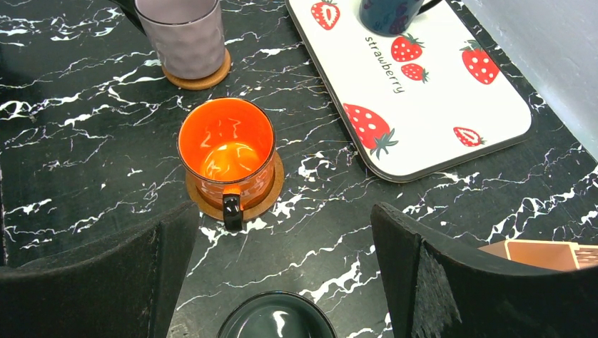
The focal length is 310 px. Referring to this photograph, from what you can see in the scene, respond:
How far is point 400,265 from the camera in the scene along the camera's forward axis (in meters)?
0.108

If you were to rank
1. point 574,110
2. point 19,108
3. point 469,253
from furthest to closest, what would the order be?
point 574,110
point 19,108
point 469,253

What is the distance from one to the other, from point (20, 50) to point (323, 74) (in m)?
0.398

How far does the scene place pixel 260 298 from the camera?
302 millimetres

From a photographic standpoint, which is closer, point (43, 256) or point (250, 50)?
point (43, 256)

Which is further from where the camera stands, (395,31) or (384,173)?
(395,31)

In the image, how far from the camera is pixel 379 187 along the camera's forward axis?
373 millimetres

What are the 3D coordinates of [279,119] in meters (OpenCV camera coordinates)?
(-0.025, -0.064, 0.398)

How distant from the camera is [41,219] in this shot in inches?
12.57

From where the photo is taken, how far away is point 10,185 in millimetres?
331

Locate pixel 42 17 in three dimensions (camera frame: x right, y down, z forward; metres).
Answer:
(-0.356, -0.211, 0.428)

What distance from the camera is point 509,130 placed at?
417mm

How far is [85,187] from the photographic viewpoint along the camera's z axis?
1.107 feet

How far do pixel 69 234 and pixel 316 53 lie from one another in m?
0.373

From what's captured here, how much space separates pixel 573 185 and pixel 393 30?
324 millimetres

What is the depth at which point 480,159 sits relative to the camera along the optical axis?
0.404 meters

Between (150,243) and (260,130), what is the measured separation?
0.725 ft

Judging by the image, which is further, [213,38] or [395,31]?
[395,31]

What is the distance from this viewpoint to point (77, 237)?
316 millimetres

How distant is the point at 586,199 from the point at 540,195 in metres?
0.064

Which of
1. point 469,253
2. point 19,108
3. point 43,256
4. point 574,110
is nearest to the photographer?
point 469,253

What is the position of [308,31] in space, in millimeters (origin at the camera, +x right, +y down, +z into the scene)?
(14, -204, 460)

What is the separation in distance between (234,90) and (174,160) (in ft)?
0.398
